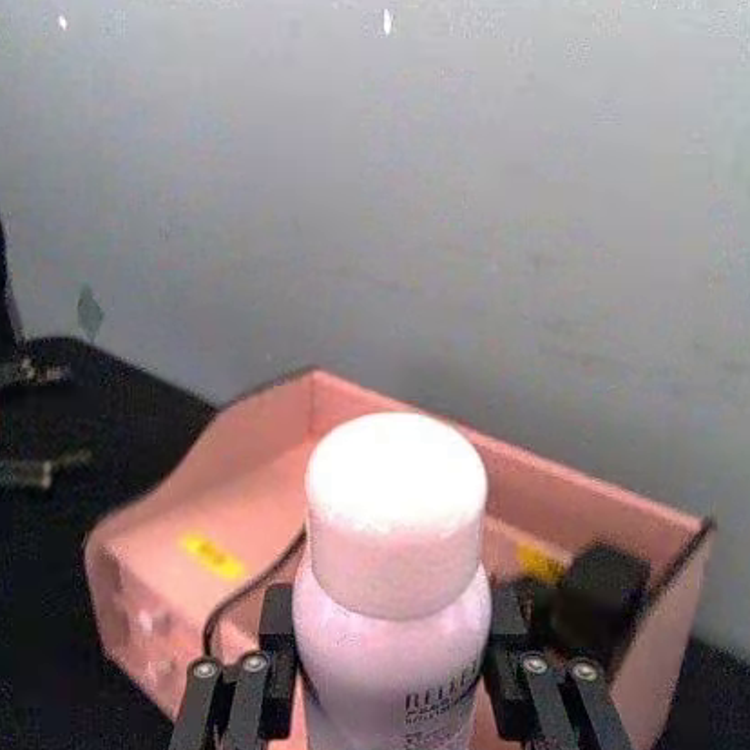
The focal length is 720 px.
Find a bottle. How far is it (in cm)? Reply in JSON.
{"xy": [390, 595], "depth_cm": 12.3}
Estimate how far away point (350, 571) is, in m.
0.123
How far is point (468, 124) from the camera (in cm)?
46.4
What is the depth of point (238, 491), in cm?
46.1
